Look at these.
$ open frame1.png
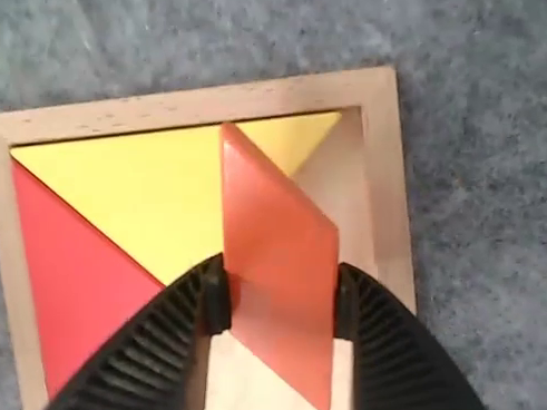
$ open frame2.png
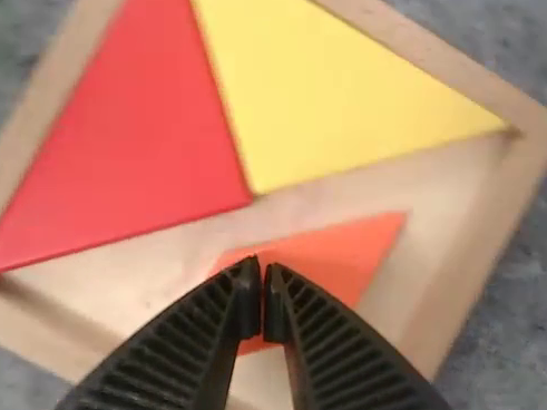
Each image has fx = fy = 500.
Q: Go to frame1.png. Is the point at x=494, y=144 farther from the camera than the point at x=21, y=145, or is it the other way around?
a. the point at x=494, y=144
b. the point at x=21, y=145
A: b.
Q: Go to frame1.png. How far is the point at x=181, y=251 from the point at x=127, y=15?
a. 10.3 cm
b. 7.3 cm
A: b.
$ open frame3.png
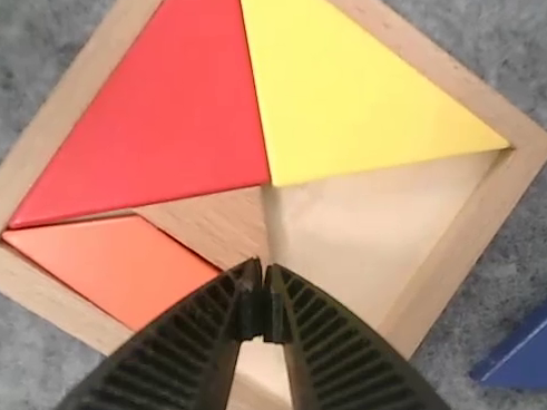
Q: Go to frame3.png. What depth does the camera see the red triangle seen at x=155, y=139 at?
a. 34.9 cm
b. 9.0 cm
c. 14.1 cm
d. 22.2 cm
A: c.
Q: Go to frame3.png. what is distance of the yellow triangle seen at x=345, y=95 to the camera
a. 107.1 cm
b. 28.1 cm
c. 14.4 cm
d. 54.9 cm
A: c.
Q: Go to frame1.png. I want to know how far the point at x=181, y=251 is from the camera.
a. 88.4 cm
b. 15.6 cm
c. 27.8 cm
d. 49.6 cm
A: b.
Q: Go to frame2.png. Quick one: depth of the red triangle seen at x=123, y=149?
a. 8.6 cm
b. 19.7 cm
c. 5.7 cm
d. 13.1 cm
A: d.
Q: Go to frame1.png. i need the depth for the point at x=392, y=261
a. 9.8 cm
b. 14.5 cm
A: b.
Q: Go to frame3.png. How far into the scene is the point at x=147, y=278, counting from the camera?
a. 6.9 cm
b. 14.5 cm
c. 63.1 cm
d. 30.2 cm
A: b.
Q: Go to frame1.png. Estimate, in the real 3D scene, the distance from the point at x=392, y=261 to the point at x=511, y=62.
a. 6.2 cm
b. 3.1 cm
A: a.
